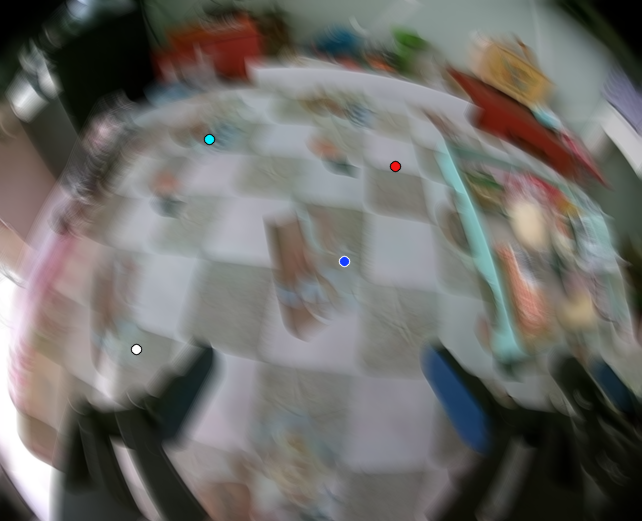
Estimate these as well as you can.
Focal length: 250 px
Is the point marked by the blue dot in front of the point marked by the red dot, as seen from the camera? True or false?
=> true
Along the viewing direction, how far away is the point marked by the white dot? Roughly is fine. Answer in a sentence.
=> By my estimate, the point marked by the white dot is 144 mm from the camera.
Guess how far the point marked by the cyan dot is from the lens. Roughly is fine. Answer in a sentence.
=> The camera is separated from the point marked by the cyan dot by 243 mm.
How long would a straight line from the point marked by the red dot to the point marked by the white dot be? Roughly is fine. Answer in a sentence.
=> The Euclidean distance from the point marked by the red dot to the point marked by the white dot measures 294 mm.
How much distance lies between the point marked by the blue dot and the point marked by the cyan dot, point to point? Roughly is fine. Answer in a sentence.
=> distance from the point marked by the blue dot to the point marked by the cyan dot is roughly 225 mm
